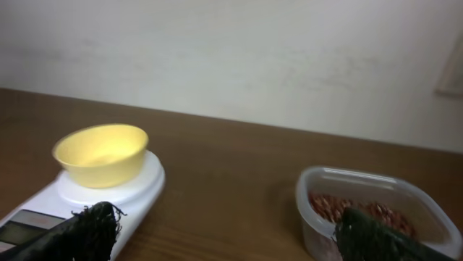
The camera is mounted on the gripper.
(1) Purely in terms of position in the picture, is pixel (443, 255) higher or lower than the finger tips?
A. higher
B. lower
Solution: B
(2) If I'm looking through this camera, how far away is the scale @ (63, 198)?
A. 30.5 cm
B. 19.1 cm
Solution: A
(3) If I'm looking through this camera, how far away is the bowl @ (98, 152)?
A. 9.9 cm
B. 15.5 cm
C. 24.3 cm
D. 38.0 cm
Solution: D
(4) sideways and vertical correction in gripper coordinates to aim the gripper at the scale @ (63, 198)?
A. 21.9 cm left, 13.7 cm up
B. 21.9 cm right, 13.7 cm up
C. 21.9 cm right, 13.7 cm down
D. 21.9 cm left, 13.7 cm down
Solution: D
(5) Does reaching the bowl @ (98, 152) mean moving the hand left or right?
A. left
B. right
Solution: A
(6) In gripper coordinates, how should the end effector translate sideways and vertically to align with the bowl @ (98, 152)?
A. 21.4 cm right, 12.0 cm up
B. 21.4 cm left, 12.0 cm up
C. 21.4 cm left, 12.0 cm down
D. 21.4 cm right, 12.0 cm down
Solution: C
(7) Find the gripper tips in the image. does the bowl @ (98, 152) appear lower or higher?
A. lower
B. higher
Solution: B
